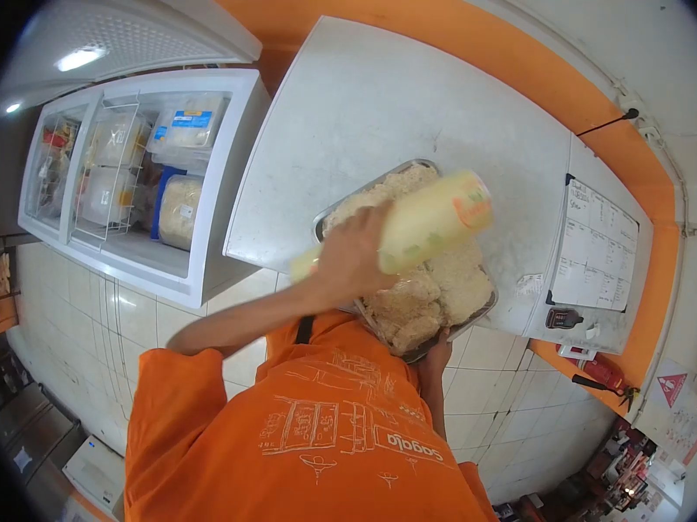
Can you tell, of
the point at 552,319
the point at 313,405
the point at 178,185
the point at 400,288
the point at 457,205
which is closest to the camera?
the point at 313,405

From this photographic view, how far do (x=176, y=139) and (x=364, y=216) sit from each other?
63.0 centimetres

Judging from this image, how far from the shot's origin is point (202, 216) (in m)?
0.597

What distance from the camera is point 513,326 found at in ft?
2.038

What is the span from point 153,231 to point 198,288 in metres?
0.623

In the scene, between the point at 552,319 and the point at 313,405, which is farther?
the point at 552,319

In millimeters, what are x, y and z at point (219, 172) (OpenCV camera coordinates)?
(-319, -217, 576)

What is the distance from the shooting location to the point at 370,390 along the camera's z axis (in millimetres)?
302

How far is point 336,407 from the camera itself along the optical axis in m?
0.253

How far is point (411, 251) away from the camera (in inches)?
14.15

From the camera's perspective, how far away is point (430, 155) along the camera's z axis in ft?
1.793

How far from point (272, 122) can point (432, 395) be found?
668 mm

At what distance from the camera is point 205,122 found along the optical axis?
58.3 cm

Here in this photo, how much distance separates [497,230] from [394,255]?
38.2 centimetres

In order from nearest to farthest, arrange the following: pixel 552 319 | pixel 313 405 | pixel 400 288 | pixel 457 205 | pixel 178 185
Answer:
pixel 313 405
pixel 457 205
pixel 400 288
pixel 552 319
pixel 178 185

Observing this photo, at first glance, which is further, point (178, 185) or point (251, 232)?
point (178, 185)

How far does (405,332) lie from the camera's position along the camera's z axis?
0.532 meters

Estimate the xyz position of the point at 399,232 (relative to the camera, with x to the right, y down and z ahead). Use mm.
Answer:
(68, -38, 350)

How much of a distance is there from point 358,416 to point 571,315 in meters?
0.781

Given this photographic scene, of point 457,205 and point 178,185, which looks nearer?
point 457,205

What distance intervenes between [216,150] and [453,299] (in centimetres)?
66.7

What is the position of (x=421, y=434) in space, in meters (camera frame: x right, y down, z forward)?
(0.086, 0.212, 0.267)

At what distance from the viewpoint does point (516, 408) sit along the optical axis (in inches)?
67.50
